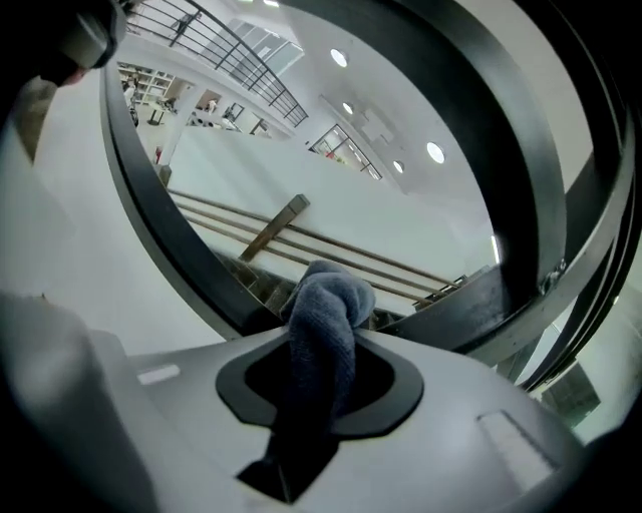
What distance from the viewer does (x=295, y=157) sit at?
52.24 inches

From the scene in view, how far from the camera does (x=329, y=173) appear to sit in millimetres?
1338

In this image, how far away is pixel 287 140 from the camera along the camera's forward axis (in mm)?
6237

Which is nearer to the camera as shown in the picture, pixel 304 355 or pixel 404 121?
pixel 304 355

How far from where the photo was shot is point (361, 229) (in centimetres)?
147.8

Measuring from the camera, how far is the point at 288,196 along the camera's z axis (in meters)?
1.476

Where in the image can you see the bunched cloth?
(325, 302)

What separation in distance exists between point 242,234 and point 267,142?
3.591 feet

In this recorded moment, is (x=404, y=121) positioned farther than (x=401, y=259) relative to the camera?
Yes

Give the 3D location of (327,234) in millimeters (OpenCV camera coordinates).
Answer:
(23, -169, 1552)

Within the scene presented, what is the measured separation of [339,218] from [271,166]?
2.927 feet

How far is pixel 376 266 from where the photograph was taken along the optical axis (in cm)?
157.2

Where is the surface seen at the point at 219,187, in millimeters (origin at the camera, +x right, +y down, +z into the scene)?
(-1302, -779, 1550)

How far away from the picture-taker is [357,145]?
612.6 centimetres

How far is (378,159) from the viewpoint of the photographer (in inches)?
241.93

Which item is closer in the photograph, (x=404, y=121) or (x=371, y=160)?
(x=404, y=121)

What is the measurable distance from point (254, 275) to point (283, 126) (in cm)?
628.2

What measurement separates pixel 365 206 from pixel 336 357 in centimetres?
145.3
